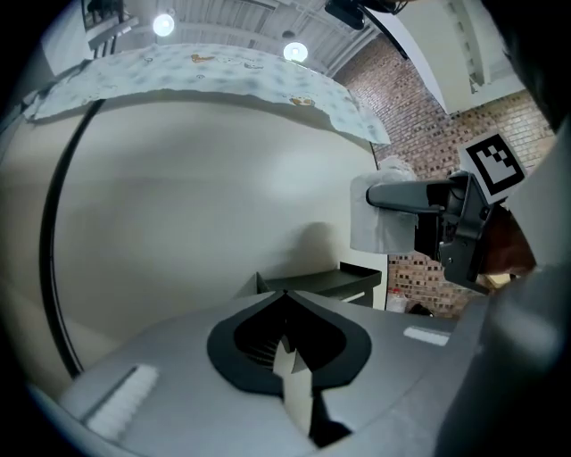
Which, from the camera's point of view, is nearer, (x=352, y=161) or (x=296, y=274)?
(x=296, y=274)

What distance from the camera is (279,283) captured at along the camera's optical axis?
7.85 inches

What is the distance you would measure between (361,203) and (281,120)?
0.902ft

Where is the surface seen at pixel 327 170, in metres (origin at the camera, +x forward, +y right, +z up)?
(0.300, 0.101, 0.136)

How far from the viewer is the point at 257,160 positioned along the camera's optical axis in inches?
9.26

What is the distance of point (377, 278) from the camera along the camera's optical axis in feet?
0.579

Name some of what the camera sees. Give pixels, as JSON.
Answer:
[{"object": "black holder", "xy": [327, 284]}]

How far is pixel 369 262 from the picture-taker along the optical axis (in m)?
0.320

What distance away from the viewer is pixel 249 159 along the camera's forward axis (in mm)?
230

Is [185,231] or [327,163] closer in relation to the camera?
[185,231]

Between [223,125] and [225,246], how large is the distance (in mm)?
236

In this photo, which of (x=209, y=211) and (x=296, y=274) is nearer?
(x=209, y=211)

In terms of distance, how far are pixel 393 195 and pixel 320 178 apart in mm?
193

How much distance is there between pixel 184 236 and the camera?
0.175 meters

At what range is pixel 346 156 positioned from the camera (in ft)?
1.115

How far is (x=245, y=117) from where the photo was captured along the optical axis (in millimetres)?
236

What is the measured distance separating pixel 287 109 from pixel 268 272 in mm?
387

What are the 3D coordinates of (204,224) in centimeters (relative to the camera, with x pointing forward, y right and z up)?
(18.9, -12.5, 0.4)
